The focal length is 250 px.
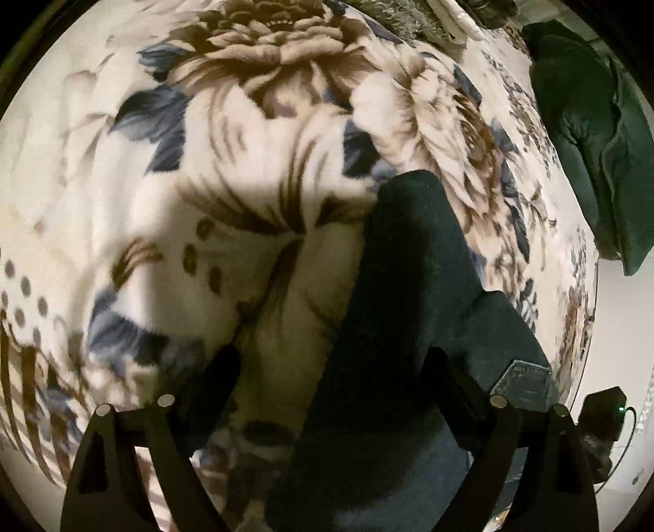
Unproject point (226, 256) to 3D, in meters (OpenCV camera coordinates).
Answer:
(-0.045, -0.009, 0.103)

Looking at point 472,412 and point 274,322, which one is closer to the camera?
point 472,412

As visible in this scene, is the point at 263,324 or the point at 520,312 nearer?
the point at 263,324

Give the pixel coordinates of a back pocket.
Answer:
(525,381)

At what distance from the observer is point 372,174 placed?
0.130 m

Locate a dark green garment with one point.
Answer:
[593, 135]

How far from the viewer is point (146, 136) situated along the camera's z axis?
0.084 meters

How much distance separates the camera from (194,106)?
0.302 ft

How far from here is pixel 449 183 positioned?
15.4 cm

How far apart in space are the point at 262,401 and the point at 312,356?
3.4 centimetres

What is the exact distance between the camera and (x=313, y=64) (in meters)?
0.114

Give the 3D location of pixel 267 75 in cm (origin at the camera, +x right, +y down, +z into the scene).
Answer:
(-3.5, -11.4, 10.5)

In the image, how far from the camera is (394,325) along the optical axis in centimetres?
11.4

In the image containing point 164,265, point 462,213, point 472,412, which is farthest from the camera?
point 462,213

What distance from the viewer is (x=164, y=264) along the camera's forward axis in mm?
92

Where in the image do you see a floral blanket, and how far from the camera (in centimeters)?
[245, 172], 10.5 centimeters

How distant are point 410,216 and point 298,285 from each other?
0.065 metres

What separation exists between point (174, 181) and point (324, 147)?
3.04 inches

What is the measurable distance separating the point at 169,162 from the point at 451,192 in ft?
0.565

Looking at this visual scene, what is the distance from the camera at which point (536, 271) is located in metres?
0.207
